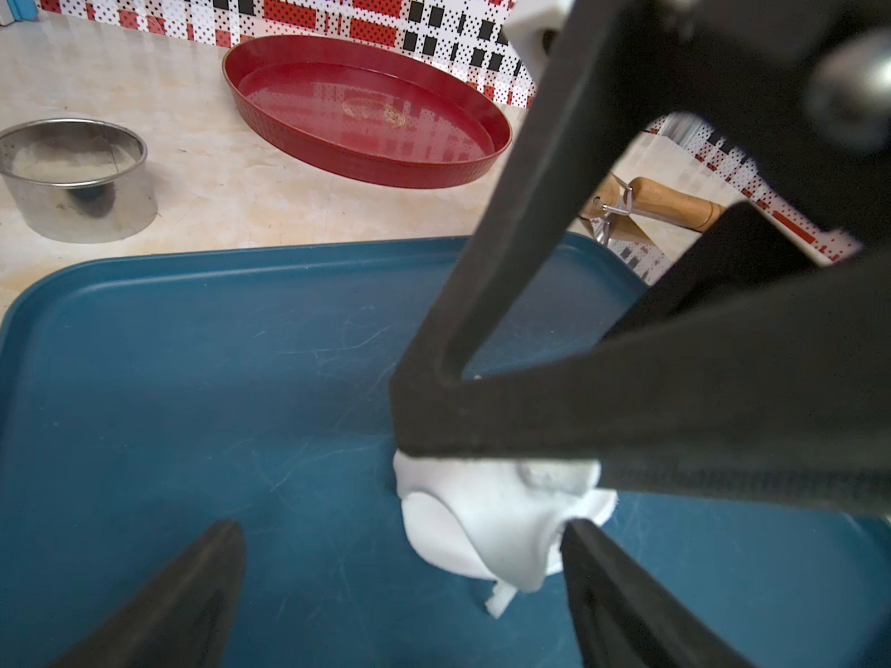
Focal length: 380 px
Operator: L/R offset to the dough at (488, 520) from the tips?
Robot: right by 2.4 cm
Operator: I'd like the distance from the camera to the dough at (488, 520).
Robot: roughly 9.8 cm
Operator: Quick one: in the hand's frame, is the dough at (488, 520) up or down from the tool line, and how far?
Robot: up by 0.2 cm
